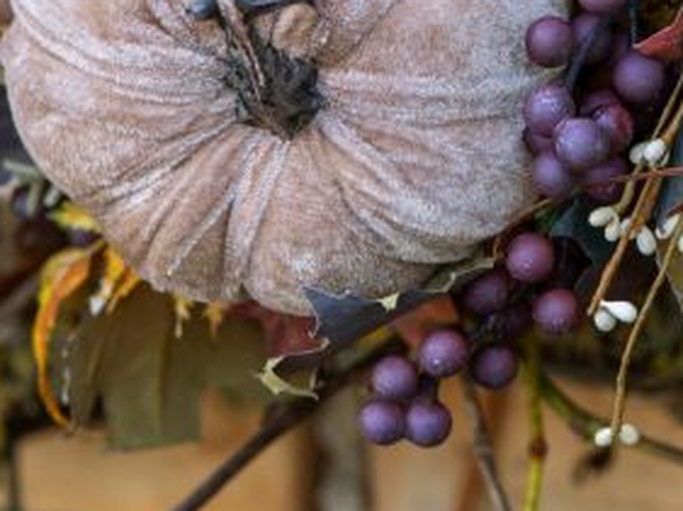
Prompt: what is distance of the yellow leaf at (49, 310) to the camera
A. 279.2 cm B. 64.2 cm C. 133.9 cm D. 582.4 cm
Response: B.

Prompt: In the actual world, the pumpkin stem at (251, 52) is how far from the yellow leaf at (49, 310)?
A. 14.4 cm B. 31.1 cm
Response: A.

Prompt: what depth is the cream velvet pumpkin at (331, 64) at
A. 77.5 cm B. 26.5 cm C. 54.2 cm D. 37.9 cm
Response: C.

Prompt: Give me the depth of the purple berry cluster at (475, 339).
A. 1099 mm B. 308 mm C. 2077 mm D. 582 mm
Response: D.

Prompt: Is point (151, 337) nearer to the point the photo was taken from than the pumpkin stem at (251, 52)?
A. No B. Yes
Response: A.

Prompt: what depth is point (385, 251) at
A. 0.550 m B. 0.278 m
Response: A.

